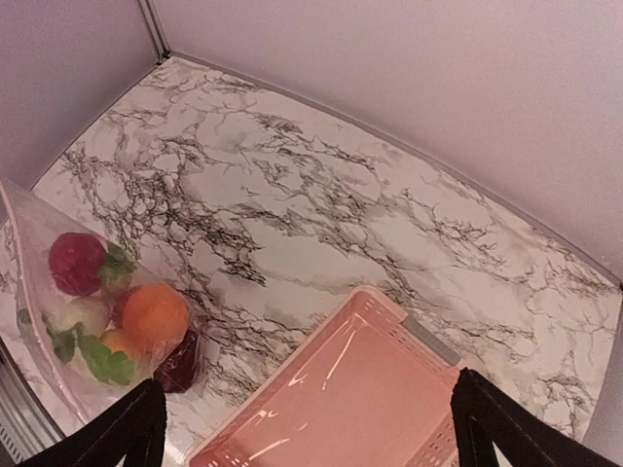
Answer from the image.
**Question:** Tell me the distance from the camera to the spot at pixel (253, 379).
**Answer:** Looks like 397 millimetres.

**Question:** Give me the depth of the spot at pixel (358, 335).
**Answer:** Its depth is about 418 millimetres.

**Question:** Need depth of the spot at pixel (488, 430) from the camera.
**Answer:** Estimated at 70 millimetres.

**Question:** distance camera the spot at pixel (380, 328)
**Answer:** The camera is 406 millimetres from the spot at pixel (380, 328).

**Question:** Do you think the spot at pixel (222, 134) or the spot at pixel (257, 353) is closer to the camera?
**Answer:** That would be the spot at pixel (257, 353).

**Question:** distance the spot at pixel (380, 328) and the spot at pixel (253, 379)
**Answer:** About 174 millimetres.

**Question:** what depth is the spot at pixel (227, 362) at
**Answer:** About 408 millimetres from the camera.

